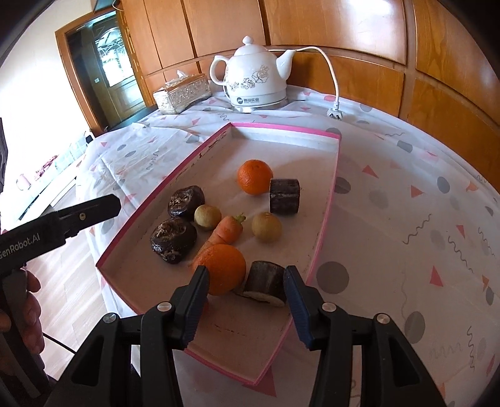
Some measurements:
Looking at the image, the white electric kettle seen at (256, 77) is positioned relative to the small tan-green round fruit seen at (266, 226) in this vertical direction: up.
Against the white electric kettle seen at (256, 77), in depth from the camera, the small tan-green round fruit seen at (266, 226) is closer.
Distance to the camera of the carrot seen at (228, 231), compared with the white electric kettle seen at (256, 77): closer.
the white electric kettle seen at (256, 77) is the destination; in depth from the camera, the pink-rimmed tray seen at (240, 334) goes farther
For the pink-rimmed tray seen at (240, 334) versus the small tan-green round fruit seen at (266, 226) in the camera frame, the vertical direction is down.
